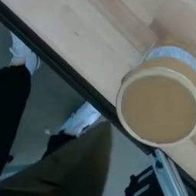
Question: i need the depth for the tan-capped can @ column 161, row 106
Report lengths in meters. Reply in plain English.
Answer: Along the camera's viewing axis, the tan-capped can @ column 161, row 106 is 0.159 meters out.

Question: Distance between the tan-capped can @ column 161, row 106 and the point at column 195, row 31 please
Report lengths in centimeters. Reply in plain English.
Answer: The tan-capped can @ column 161, row 106 and the point at column 195, row 31 sit about 11.5 centimeters from each other.

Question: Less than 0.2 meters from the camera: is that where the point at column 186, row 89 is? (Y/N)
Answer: Y

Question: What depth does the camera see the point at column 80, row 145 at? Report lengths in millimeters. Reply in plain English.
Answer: From the lens, the point at column 80, row 145 is about 83 millimeters away.

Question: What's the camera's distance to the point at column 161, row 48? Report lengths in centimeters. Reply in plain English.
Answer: Seen from the camera, the point at column 161, row 48 lies at a depth of 19.2 centimeters.

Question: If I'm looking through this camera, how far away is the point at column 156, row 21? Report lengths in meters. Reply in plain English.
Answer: The depth of the point at column 156, row 21 is 0.242 meters.

